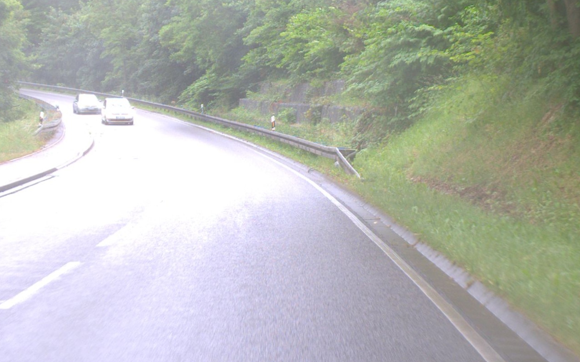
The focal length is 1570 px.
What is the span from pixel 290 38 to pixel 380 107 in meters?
27.3

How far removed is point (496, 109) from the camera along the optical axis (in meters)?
33.9

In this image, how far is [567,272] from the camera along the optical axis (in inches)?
541

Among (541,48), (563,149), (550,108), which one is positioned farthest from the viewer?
(541,48)

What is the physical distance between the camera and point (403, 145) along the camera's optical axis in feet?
138

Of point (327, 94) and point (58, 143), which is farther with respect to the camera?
point (327, 94)

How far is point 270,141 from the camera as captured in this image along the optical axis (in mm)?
65929

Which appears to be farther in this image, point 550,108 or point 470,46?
point 470,46

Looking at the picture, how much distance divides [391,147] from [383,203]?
17.5 m

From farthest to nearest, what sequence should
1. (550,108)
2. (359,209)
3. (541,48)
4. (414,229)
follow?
(541,48), (550,108), (359,209), (414,229)

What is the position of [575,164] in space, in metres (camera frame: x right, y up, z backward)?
(4.80, 0.28, -26.35)

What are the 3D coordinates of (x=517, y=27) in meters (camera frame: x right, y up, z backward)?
(4.84, 3.24, -33.29)

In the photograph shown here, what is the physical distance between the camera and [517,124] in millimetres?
32150

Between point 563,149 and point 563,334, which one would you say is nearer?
point 563,334

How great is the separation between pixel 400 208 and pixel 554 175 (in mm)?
3983

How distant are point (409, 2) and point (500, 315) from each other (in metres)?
33.6

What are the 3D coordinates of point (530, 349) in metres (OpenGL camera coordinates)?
(1.62, -1.13, -10.56)

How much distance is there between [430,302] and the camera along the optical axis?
12975 mm

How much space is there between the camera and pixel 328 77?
65.2 m

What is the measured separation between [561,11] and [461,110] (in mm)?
9395

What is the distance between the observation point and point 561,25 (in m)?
29.3

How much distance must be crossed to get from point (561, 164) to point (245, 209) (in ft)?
19.2

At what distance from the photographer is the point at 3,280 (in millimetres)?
14710
